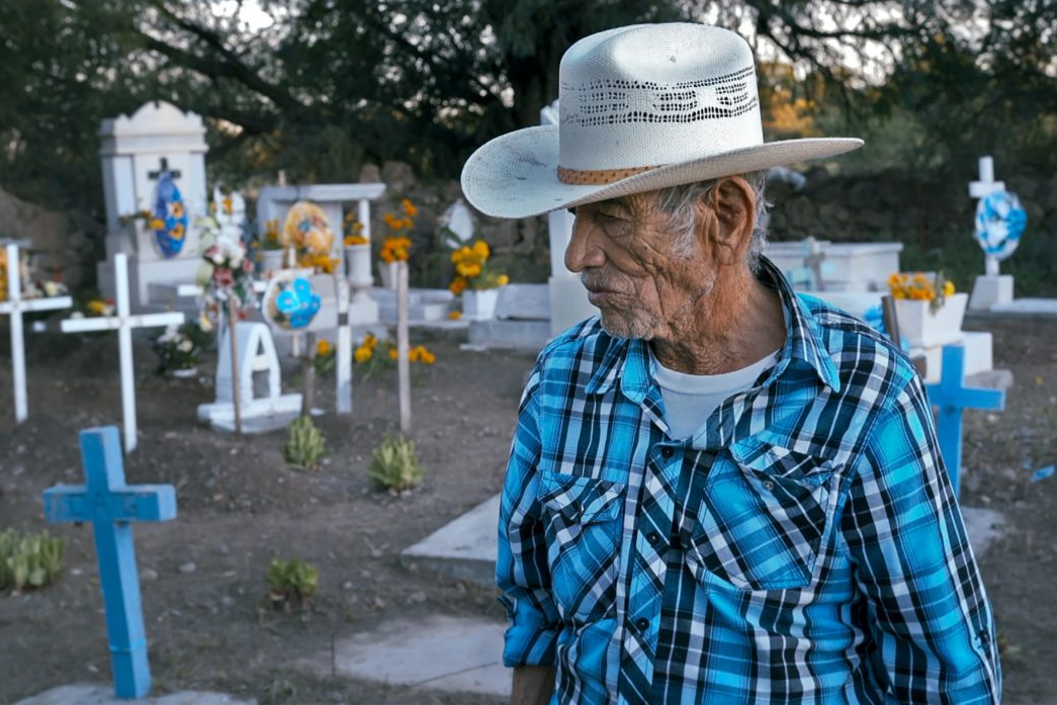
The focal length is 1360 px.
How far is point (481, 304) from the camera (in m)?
11.773
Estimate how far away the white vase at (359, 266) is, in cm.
1158.6
